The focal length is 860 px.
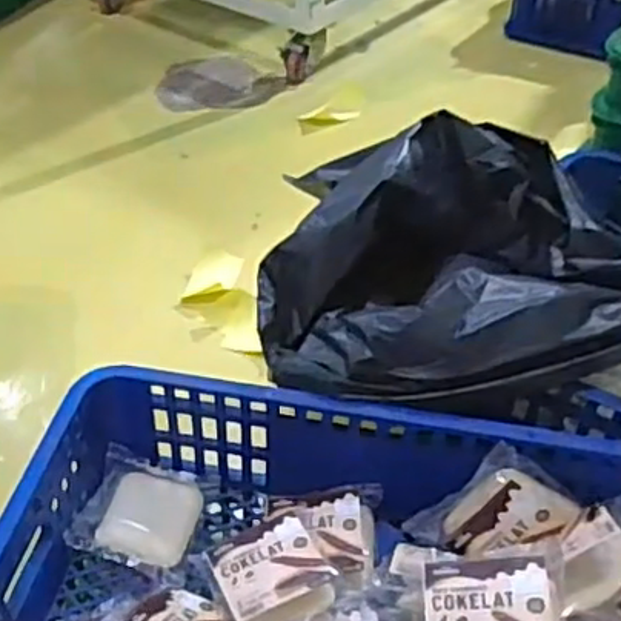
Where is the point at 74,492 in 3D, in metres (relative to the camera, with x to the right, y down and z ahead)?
(-0.227, 0.175, 0.792)

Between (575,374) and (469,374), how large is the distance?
0.314 feet

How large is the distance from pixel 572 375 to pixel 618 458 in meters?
0.083

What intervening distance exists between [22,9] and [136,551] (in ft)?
5.692

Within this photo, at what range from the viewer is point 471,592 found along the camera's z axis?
0.661 metres

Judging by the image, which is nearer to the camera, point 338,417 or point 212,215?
point 338,417

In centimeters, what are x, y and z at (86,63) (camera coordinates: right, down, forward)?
(-50.1, -53.9, 194.2)

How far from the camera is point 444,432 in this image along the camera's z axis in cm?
78.6

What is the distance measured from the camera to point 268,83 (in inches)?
73.19

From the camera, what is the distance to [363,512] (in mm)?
817

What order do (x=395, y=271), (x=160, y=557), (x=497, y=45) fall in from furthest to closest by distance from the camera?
(x=497, y=45), (x=395, y=271), (x=160, y=557)

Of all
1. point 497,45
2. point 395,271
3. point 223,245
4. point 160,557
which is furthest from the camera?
point 497,45

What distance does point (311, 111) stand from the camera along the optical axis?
182.6 centimetres

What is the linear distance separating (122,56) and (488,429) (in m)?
1.466

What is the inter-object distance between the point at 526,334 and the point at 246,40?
4.624 ft

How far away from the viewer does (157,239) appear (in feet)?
4.860

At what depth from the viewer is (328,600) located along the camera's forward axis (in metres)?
0.713

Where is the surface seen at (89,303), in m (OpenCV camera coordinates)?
(-0.347, -0.010, 1.329)

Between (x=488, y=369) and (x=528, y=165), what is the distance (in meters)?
0.220

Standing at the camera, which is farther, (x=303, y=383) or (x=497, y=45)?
(x=497, y=45)

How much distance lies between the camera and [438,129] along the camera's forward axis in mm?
935

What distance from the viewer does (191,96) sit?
5.993 feet

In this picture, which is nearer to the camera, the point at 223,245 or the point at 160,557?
the point at 160,557
